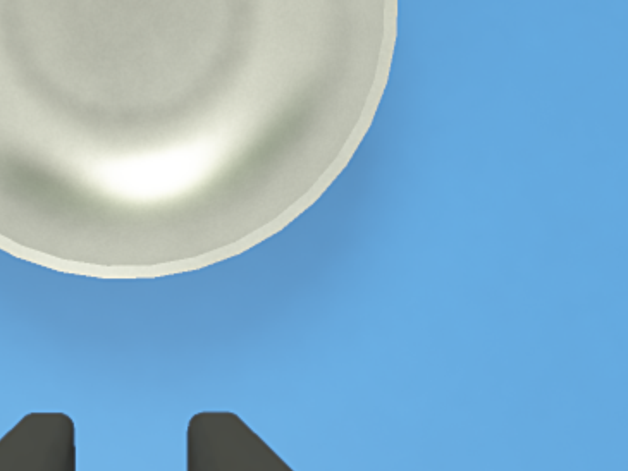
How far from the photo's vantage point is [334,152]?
0.29 m

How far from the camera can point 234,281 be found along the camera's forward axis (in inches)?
12.92

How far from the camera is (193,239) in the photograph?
30.0 centimetres

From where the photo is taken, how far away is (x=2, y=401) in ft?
1.07

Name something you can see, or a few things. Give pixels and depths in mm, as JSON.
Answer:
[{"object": "bowl", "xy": [123, 9], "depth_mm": 304}]

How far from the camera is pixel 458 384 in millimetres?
344

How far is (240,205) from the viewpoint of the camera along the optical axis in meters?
0.30

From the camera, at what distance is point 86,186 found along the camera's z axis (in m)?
0.31

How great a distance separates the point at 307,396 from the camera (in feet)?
1.11
